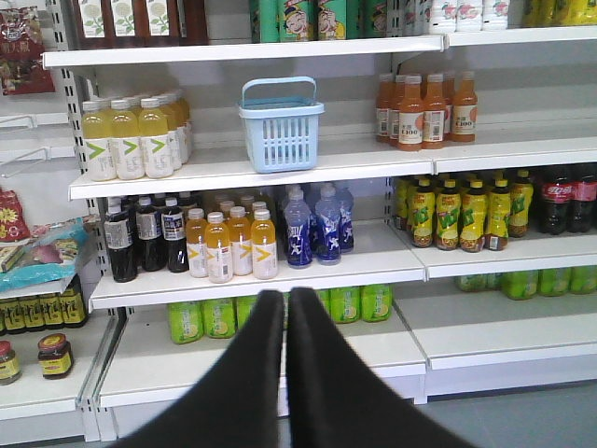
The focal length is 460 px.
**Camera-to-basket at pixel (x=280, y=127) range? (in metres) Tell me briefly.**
The depth is 1.06 metres.

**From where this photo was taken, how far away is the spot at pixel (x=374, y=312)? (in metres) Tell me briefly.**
About 1.44 metres.

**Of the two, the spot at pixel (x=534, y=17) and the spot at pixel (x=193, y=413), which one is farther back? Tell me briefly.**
The spot at pixel (x=534, y=17) is further.

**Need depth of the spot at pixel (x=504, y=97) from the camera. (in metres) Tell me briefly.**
It's about 1.46 metres away.

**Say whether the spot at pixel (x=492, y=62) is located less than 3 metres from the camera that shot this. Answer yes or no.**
yes

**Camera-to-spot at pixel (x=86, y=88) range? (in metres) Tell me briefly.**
Estimated at 1.35 metres.

